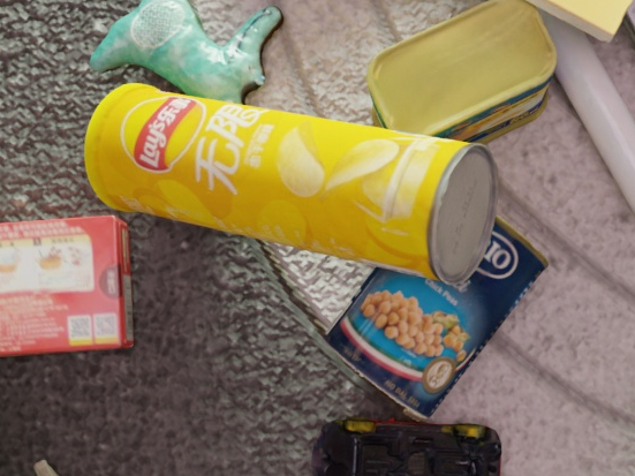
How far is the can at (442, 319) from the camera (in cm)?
57.7
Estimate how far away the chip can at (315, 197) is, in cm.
54.4
